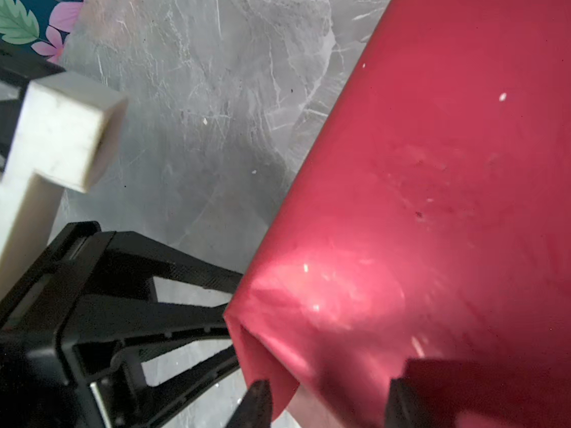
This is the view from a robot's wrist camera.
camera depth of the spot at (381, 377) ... 97 mm.
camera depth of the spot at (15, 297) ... 141 mm.
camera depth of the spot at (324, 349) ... 108 mm.
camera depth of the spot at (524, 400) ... 77 mm.
